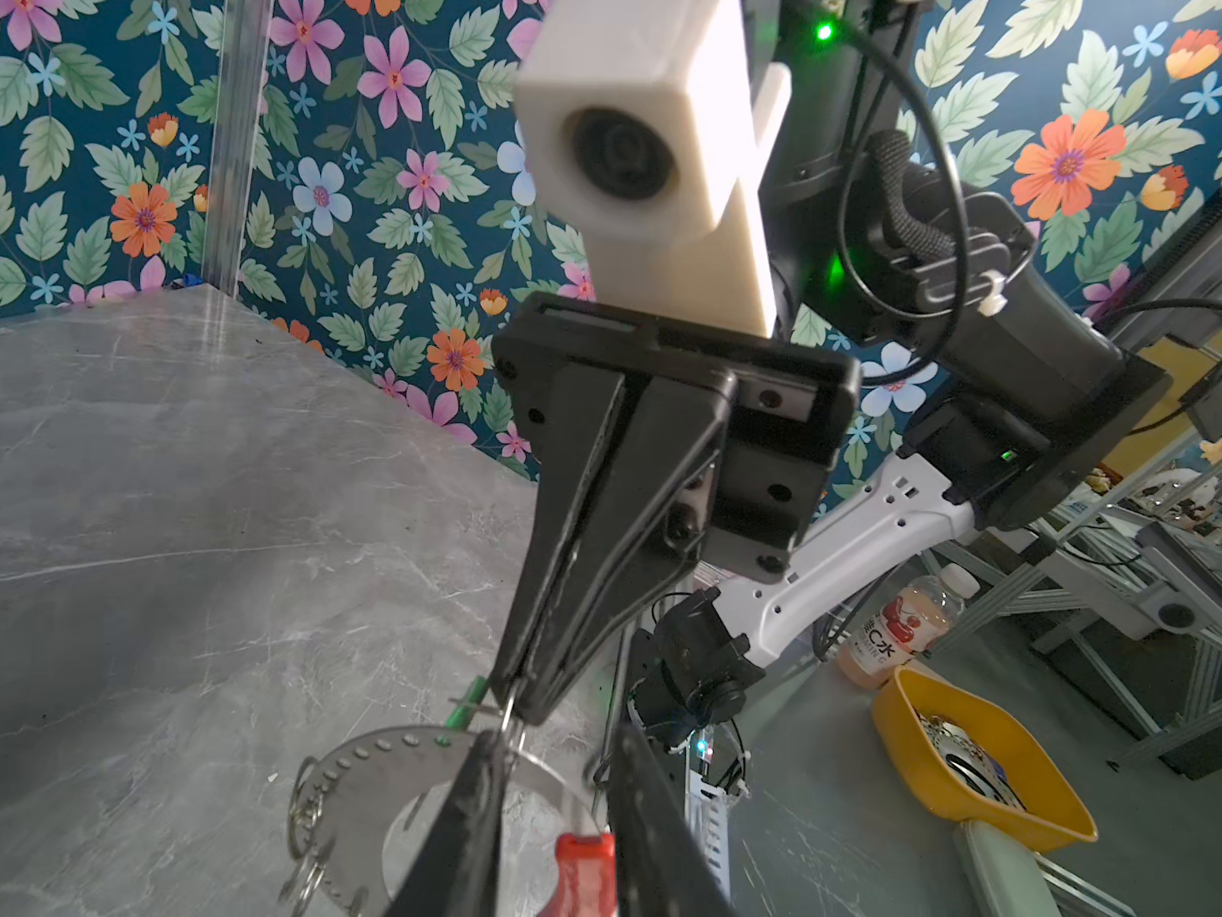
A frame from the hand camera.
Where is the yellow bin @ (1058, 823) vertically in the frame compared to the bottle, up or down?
Down

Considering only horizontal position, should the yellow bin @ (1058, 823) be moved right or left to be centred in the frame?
Left

